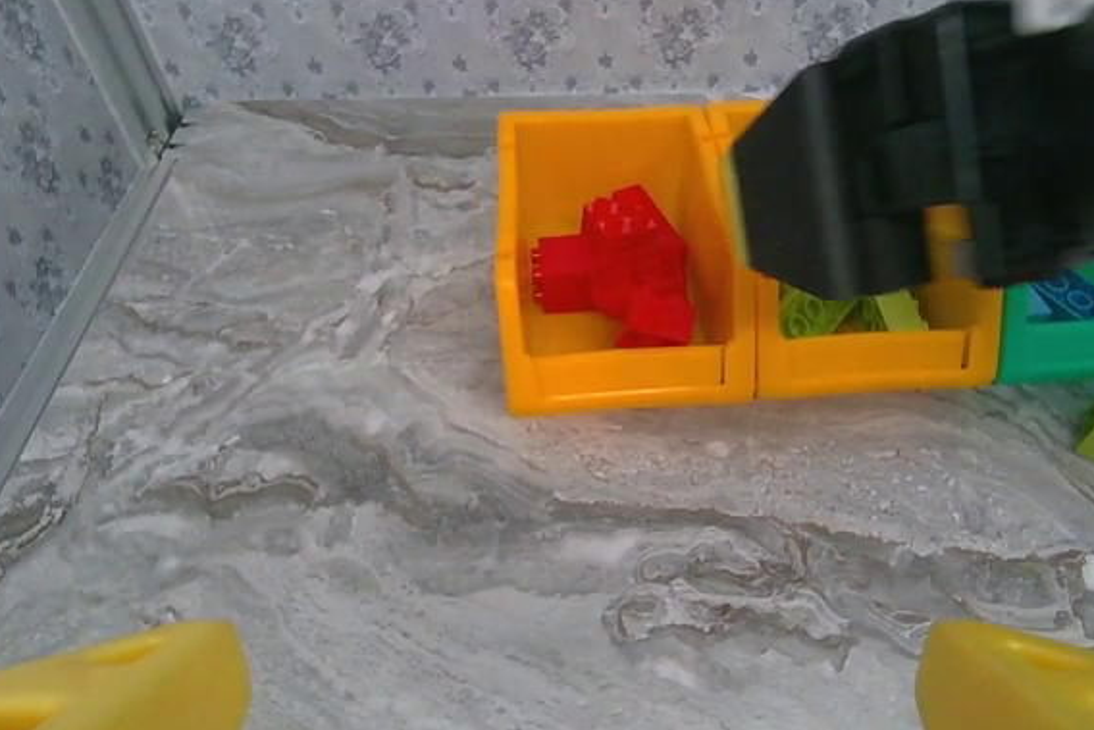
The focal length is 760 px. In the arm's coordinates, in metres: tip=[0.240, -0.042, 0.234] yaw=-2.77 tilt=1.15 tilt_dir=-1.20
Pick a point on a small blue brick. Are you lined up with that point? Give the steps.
Small blue brick: pixel (1071, 295)
Going straight down, the gripper lands: below the image
Gap right in the image ~ 0.272 m
Gap up in the image ~ 0.272 m
Image right, in the arm's axes = (cos(yaw), sin(yaw)) = (cos(-2.77), sin(-2.77)) = (-0.932, -0.363)
Image up, in the arm's axes = (-sin(yaw), cos(yaw)) = (0.363, -0.932)
Move = gap right * image right + gap up * image up = 0.272 * (-0.932, -0.363) + 0.272 * (0.363, -0.932) = (-0.155, -0.352) m
Goal = tip + move = (0.240, -0.042) + (-0.155, -0.352) = (0.085, -0.394) m
Length of the move = sqrt((-0.155)**2 + (-0.352)**2) = 0.385 m
Lined up (within 0.02 m)? 0.385 >= 0.02, so no
